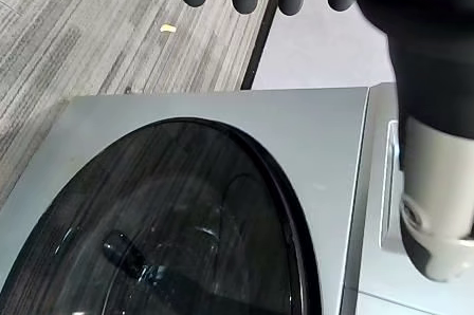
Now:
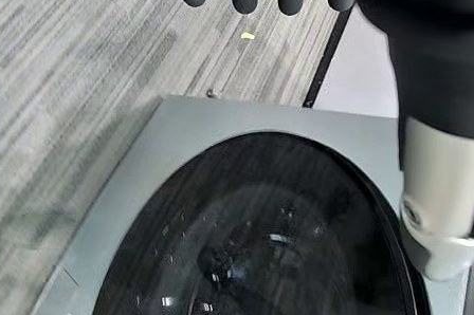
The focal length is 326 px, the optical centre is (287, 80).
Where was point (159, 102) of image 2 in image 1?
[65, 105]
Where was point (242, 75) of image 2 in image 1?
[166, 71]
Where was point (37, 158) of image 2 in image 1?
out of view
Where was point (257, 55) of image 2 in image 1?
[182, 48]
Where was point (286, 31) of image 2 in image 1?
[212, 22]
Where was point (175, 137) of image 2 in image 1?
[79, 141]
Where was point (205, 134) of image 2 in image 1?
[111, 133]
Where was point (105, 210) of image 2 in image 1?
[3, 230]
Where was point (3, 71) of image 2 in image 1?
out of view
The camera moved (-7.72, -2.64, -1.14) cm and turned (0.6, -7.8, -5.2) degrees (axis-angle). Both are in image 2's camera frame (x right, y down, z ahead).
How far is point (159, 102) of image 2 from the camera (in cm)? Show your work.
Same point in image 1: (65, 105)
Lens distortion: small
Corrected for the turn = (65, 105) rotated by (-0.6, 7.8, 5.2) degrees = (123, 90)
Parallax in x = 123 − 159 = -36 px
Pixels from centre = 123 − 287 = -164 px
Depth = (focal length × move right − pixels from centre × move ahead) ÷ parallax = (326 × (-7.72) − (-164) × (-1.14)) ÷ (-36) = (-2516.72 − 186.96) ÷ (-36) = -2703.68 ÷ (-36) = 75.1 cm
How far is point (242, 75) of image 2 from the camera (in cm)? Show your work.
Same point in image 1: (166, 71)
Lens distortion: small
Corrected for the turn = (166, 71) rotated by (-0.6, 7.8, 5.2) degrees = (215, 66)
Parallax in x = 215 − 242 = -27 px
Pixels from centre = 215 − 287 = -72 px
Depth = (focal length × move right − pixels from centre × move ahead) ÷ parallax = (326 × (-7.72) − (-72) × (-1.14)) ÷ (-27) = (-2516.72 − 82.08) ÷ (-27) = -2598.8 ÷ (-27) = 96.3 cm
